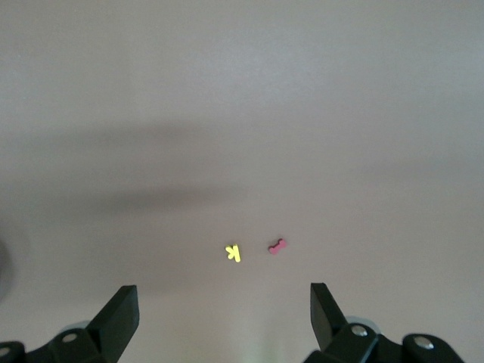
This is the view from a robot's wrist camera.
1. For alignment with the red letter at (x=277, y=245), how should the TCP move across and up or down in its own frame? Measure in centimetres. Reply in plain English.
The sideways and vertical offset from the gripper's axis to the red letter at (x=277, y=245) is 7.6 centimetres to the right and 9.7 centimetres down.
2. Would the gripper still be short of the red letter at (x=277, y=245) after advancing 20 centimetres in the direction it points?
Yes
